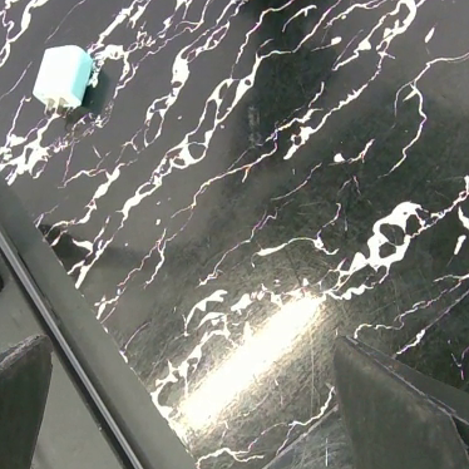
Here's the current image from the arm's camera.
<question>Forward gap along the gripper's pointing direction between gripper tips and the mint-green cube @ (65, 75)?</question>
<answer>~0.320 metres</answer>
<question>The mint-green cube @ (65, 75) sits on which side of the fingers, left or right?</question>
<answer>left</answer>
